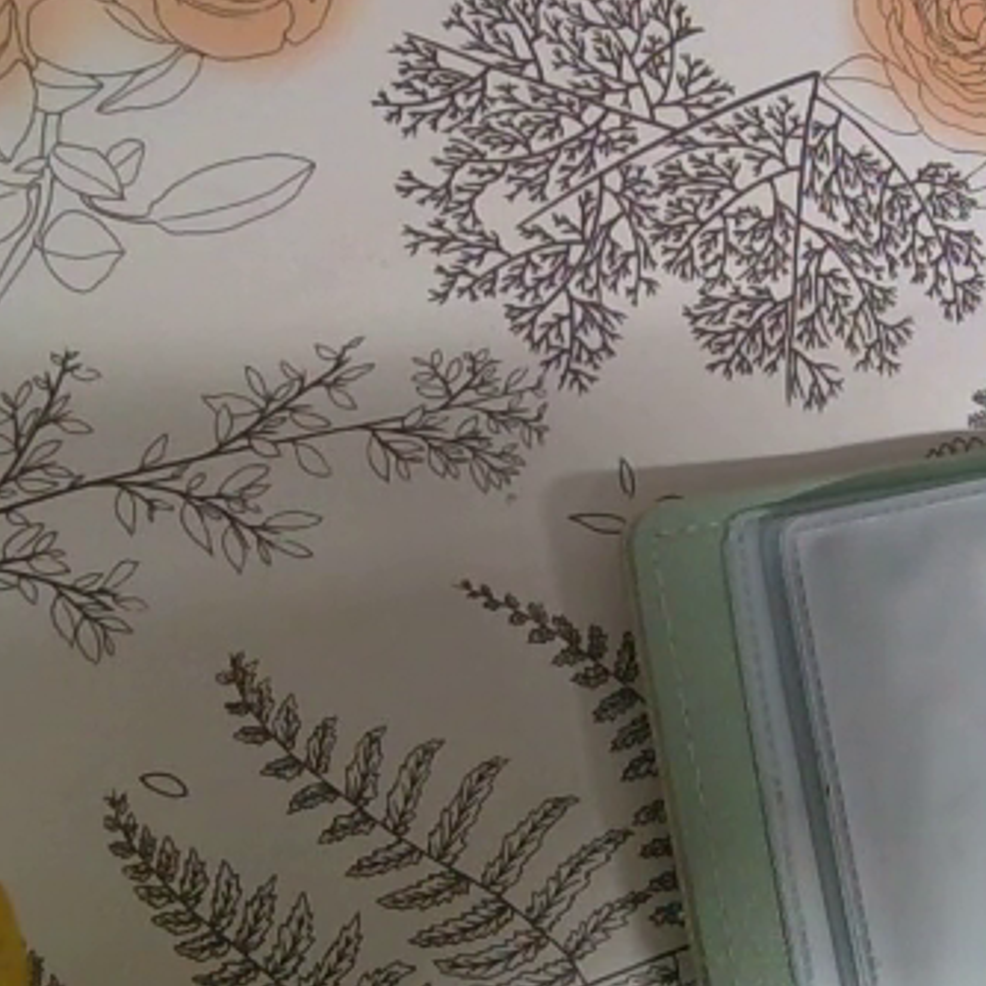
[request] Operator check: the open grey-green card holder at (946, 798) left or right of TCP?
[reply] Right.
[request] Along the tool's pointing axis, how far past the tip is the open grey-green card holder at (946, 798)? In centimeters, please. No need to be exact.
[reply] 4 cm.
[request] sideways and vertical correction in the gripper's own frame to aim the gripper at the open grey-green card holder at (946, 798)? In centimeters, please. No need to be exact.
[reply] Right: 4 cm and down: 2 cm.
